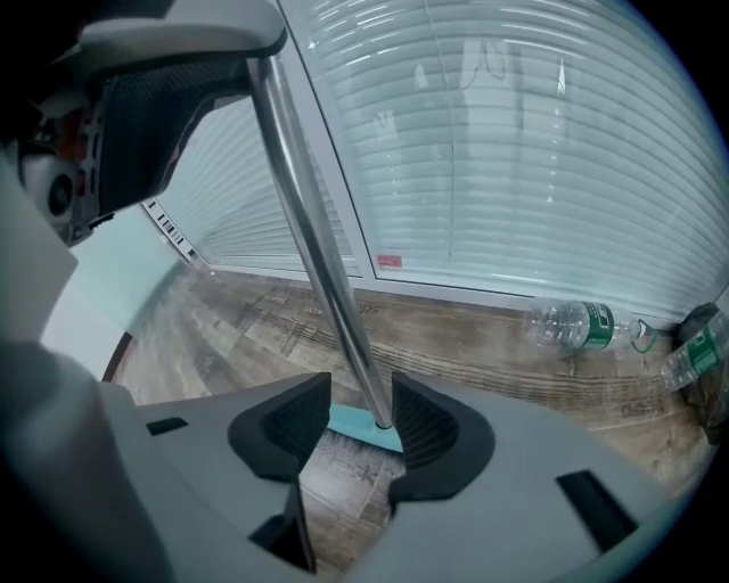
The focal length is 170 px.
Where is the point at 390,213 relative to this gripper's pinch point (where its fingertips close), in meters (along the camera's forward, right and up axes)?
(0.191, 0.055, 0.189)

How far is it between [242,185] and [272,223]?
0.452 ft

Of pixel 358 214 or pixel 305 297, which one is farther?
pixel 305 297

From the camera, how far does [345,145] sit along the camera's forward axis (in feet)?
0.728

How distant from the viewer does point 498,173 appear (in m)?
0.177

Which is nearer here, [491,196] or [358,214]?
[491,196]

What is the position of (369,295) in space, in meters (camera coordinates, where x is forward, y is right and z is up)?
(0.437, 0.015, -0.019)

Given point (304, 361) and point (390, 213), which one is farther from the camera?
point (304, 361)

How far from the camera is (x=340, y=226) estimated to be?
1.224 feet

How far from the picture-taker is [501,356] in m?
0.257

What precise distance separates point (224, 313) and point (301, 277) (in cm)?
36.7

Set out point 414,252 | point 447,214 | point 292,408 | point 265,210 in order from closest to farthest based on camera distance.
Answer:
point 292,408 → point 447,214 → point 414,252 → point 265,210

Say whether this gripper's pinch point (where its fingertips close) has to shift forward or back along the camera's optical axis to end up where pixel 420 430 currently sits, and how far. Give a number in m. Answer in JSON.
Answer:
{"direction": "back", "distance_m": 0.033}

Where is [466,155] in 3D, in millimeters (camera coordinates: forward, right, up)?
(180, 140, 182)

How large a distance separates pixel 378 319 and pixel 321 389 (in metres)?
0.298

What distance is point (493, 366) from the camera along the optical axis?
0.253 meters

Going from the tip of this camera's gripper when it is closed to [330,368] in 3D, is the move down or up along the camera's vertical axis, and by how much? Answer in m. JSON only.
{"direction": "down", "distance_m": 0.115}

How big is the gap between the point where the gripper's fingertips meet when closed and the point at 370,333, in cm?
26.7

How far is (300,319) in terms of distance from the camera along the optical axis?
1.458 ft

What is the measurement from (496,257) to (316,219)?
0.336 m

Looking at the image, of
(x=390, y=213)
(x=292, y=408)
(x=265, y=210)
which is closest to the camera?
(x=292, y=408)

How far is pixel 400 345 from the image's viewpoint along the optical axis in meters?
0.333

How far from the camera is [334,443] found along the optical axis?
24.0 cm

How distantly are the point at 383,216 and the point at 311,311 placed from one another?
11.93 inches

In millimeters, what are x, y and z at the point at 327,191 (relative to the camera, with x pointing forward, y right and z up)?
(309, -72, 189)

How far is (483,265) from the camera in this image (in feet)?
0.986

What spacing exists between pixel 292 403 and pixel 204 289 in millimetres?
1115
